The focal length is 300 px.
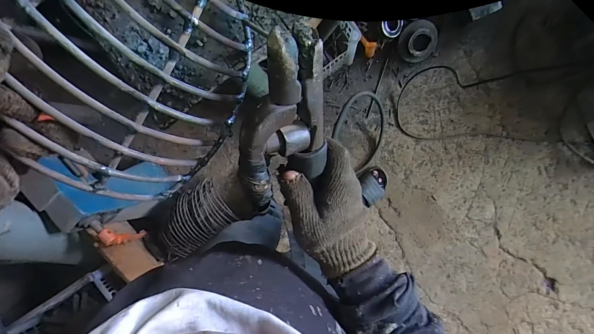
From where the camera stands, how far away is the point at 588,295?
1125 mm

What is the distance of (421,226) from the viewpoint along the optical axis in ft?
3.74

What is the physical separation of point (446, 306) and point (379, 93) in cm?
87.5

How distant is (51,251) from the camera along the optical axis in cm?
90.9

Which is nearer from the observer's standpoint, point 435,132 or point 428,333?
point 428,333

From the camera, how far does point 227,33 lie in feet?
0.84

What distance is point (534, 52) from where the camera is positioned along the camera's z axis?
3.337 feet

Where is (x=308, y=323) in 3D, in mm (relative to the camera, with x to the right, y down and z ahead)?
(10, 134, 253)

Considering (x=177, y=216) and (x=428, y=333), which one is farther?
(x=177, y=216)

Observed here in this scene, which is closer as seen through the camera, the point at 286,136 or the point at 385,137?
the point at 286,136

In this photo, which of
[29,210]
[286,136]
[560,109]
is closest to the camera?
[286,136]

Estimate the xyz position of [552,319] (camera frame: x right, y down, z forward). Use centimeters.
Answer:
(100.5, 60.1, 116.7)

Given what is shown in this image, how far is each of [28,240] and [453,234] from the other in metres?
1.37

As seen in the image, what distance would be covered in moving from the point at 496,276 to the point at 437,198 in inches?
15.54

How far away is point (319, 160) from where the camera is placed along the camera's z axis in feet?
0.91

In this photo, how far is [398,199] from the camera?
114.1 centimetres

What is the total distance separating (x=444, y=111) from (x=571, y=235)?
25.22 inches

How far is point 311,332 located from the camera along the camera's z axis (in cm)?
24.5

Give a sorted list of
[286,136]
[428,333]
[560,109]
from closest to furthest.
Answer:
[286,136] → [428,333] → [560,109]

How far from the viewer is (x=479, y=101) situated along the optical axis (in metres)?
1.05

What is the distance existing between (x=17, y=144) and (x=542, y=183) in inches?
53.35

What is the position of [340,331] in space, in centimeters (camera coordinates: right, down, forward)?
(4.1, 15.5, 27.8)

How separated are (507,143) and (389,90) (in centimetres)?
45.9
